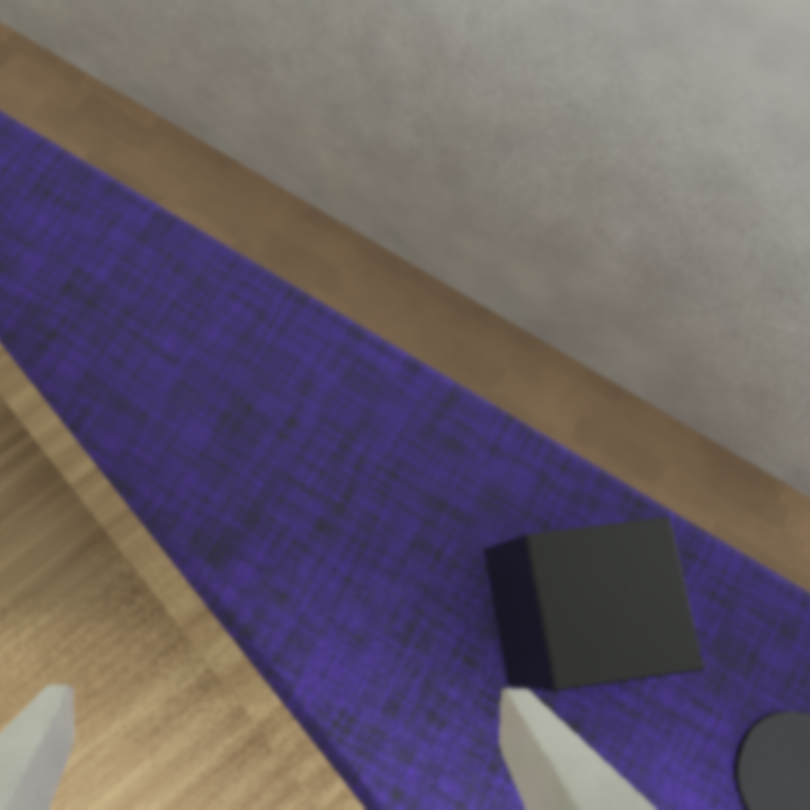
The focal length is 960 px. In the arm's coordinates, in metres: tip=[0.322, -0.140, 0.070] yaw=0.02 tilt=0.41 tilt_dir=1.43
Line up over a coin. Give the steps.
Coin: at (795, 766)
Where the gripper would land: (273, 704)
Offset right in the image ≈ 0.106 m
Offset up in the image ≈ -0.012 m
Image right, in the arm's axes = (cos(yaw), sin(yaw)) = (cos(0.02), sin(0.02)) = (1.000, 0.020)
Image up, in the arm's axes = (-sin(yaw), cos(yaw)) = (-0.020, 1.000)
Move = offset right × image right + offset up × image up = 0.106 × (1.000, 0.020) + (-0.012) × (-0.020, 1.000) = (0.106, -0.010) m
Target = tip + move = (0.322, -0.140) + (0.106, -0.010) = (0.428, -0.150) m
Length of the move = √(0.106² + (-0.010)²) = 0.106 m
Lined up already (within 0.02 m)? 0.106 ≥ 0.02, so no
